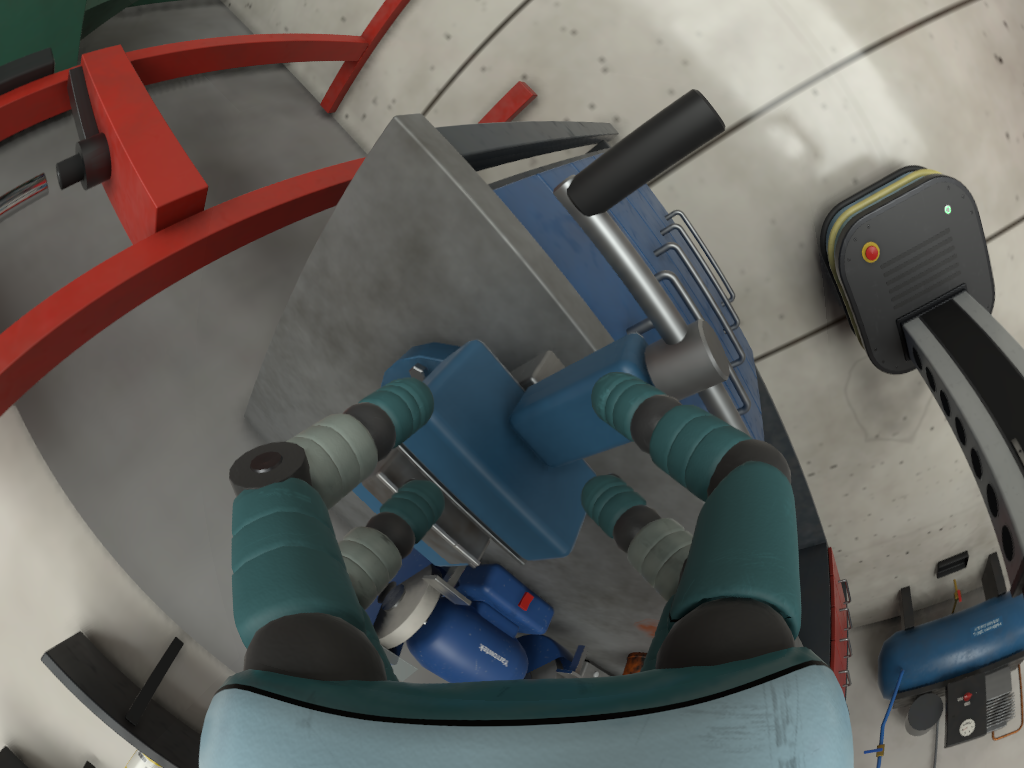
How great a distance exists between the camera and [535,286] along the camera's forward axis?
0.908 ft

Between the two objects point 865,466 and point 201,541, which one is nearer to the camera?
point 201,541

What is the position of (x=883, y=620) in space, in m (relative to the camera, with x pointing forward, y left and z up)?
(1.463, -2.373, -1.511)

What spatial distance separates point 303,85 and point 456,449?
1.709 m

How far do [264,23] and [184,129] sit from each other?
803 millimetres

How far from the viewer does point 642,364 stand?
16.4 centimetres

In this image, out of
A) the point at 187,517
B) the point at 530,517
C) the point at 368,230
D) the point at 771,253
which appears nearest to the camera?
the point at 530,517

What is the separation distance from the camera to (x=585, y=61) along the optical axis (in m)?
0.813

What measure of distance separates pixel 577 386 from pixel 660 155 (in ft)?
0.332

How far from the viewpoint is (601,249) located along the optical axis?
0.476ft

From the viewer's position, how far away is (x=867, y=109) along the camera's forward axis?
0.555 metres

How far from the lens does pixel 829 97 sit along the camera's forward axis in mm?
595

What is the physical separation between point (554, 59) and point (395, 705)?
122.0cm

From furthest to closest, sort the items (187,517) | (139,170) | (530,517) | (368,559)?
(187,517) → (139,170) → (530,517) → (368,559)

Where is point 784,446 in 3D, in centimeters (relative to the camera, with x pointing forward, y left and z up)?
(106.6, -86.3, -19.8)

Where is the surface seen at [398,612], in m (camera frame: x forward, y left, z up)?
(0.451, 0.147, -0.296)

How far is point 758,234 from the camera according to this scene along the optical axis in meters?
0.901

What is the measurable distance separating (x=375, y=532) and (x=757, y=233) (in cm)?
115.3

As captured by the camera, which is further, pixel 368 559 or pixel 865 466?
pixel 865 466

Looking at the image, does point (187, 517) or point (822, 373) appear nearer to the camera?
point (187, 517)

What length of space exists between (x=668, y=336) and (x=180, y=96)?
5.084ft

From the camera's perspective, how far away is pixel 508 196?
0.337 m

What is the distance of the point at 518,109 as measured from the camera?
93.3 centimetres
